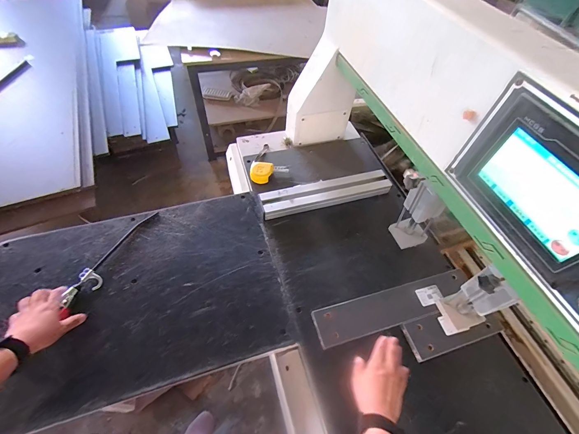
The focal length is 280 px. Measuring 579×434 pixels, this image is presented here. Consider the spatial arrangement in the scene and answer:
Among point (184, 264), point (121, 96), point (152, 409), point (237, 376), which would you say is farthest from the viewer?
point (121, 96)

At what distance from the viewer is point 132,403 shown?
1037 millimetres

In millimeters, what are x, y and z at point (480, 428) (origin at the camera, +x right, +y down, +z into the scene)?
(369, 408, 532)

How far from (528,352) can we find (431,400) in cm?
58.4

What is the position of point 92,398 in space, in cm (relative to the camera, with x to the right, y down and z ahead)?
(-37.4, 34.5, 52.2)

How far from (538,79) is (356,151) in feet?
2.22

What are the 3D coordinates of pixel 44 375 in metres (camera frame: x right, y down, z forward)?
(-0.480, 0.312, 0.539)

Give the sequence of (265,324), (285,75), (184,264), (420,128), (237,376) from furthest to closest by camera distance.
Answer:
(285,75), (237,376), (184,264), (265,324), (420,128)

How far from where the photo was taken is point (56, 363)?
0.55m

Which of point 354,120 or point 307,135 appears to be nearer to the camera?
point 307,135

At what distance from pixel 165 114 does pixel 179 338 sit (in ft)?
4.93

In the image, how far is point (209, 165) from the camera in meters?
1.90

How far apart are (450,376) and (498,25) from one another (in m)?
0.64

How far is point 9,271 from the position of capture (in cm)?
65.0

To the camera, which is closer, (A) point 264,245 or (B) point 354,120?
(A) point 264,245

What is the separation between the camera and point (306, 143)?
0.99 m

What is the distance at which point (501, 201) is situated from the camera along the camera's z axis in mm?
391

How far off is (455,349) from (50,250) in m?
0.99

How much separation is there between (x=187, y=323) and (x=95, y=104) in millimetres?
1411

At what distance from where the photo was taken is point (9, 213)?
1032 mm

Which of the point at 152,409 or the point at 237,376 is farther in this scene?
the point at 237,376

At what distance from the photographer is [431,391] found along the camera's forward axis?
0.58 m

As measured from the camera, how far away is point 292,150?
97.5 cm
